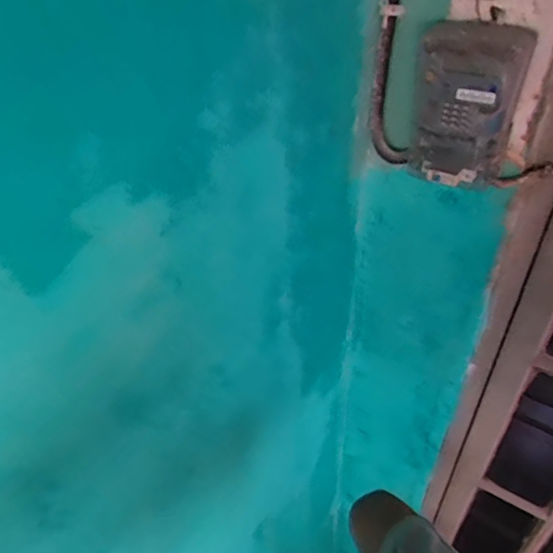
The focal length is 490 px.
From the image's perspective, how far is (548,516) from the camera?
1.14 meters

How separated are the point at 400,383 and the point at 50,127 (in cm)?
96.7

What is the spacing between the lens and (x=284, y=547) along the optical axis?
4.315ft

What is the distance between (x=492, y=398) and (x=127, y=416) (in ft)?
2.62

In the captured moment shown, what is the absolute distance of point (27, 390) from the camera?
468 millimetres

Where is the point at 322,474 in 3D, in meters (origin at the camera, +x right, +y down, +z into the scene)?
(0.152, 0.660, 1.614)

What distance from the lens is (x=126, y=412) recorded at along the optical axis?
0.61m

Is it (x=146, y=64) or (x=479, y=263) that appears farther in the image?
(x=479, y=263)

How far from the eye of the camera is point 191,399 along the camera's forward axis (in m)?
0.72

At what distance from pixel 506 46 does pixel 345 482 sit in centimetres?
135.9

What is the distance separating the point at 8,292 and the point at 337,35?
55.8cm

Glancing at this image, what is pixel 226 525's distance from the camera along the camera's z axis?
99.8cm

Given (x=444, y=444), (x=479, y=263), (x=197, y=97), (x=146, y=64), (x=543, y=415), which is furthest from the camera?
(x=543, y=415)

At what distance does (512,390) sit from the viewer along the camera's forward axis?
3.374ft

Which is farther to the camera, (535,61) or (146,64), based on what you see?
(535,61)

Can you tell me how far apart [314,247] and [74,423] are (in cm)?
49.9

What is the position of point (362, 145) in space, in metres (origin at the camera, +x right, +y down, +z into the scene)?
(0.146, -0.222, 0.866)

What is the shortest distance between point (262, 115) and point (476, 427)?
89.4 cm

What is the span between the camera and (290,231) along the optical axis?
0.79 m

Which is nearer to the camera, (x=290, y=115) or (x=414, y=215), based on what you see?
(x=290, y=115)

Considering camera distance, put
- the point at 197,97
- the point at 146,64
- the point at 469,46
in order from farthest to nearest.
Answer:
the point at 469,46 → the point at 197,97 → the point at 146,64

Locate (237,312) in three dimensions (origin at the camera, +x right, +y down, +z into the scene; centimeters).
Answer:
(-5.9, 5.5, 74.4)

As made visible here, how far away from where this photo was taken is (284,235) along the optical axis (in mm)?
780
